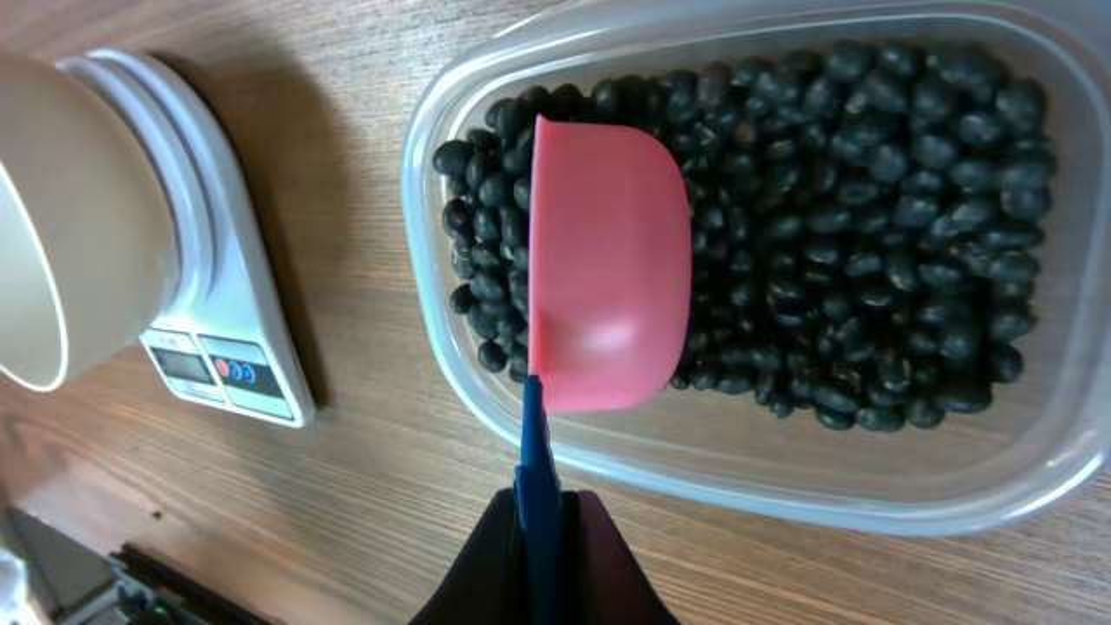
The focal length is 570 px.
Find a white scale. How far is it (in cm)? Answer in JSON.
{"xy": [217, 346], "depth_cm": 34.2}
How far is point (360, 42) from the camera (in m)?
0.24
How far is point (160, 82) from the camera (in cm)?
27.8
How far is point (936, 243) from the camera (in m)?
0.13
